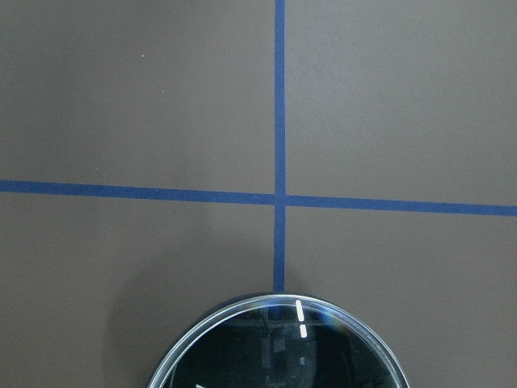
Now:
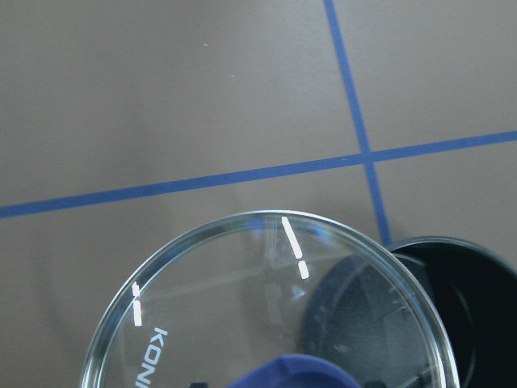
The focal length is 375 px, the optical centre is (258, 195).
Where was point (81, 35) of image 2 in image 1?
out of view
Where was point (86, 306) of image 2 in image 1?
out of view
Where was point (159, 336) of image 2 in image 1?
out of view
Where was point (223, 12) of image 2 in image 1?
[137, 13]
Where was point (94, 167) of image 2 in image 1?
out of view
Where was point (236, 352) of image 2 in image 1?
out of view
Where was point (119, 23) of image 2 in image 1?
out of view
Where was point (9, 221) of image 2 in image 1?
out of view
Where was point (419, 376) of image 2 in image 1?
out of view
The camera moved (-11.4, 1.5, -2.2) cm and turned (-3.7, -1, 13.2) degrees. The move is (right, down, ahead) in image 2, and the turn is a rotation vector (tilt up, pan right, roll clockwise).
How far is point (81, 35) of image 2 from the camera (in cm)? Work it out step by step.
Same point in image 1: out of view, so can't triangulate
Estimated depth ≈ 35.6 cm
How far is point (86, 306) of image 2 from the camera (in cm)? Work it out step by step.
Same point in image 1: out of view, so can't triangulate
Estimated depth ≈ 32.3 cm
